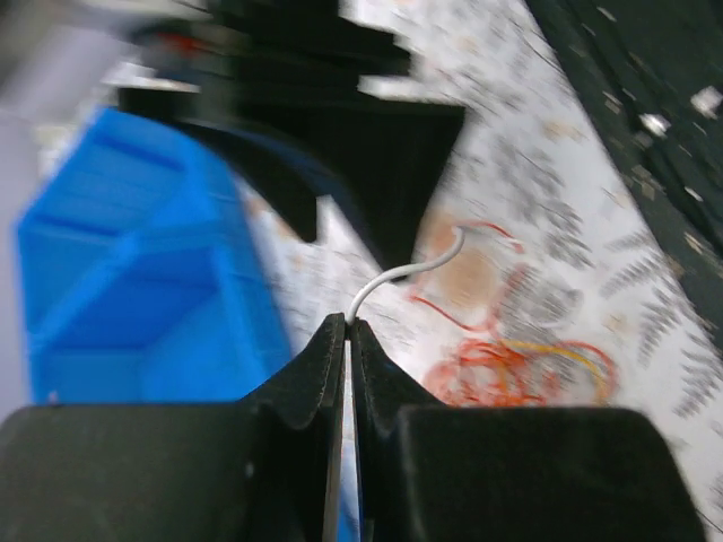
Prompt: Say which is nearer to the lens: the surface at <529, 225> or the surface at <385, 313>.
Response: The surface at <529, 225>

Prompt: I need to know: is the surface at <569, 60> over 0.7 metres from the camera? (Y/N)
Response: N

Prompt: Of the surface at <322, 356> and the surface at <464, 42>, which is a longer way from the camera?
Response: The surface at <464, 42>

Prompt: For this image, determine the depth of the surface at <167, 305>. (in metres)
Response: About 0.430 metres

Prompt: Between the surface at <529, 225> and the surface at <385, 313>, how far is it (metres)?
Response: About 0.120 metres

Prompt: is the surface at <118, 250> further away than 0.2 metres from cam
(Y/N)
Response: Y

